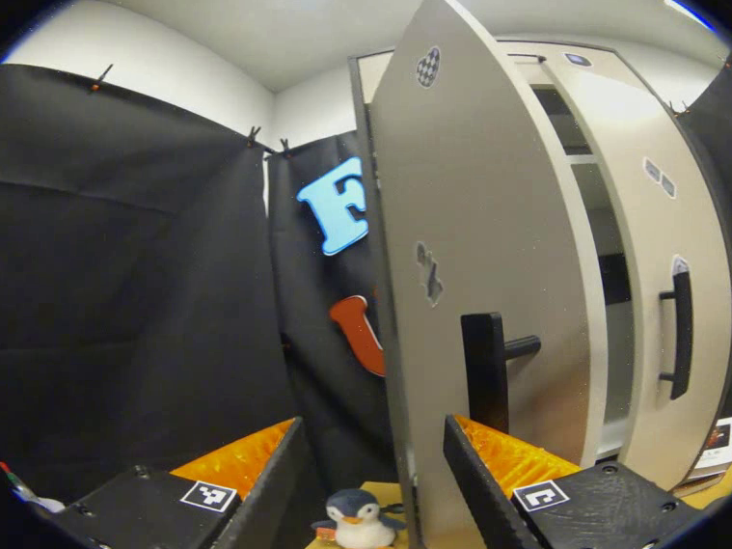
What distance is the surface at <354, 264> from the camera at, in cm? Answer: 101.8
Need the farther of the surface at <222, 145> and the surface at <409, 289> from the camera. Answer: surface at <222, 145>
Pick the farther one: the surface at <232, 410> or the surface at <604, 232>. Answer: surface at <232, 410>
Range to the surface at <208, 316>, in cm? Answer: 76.8
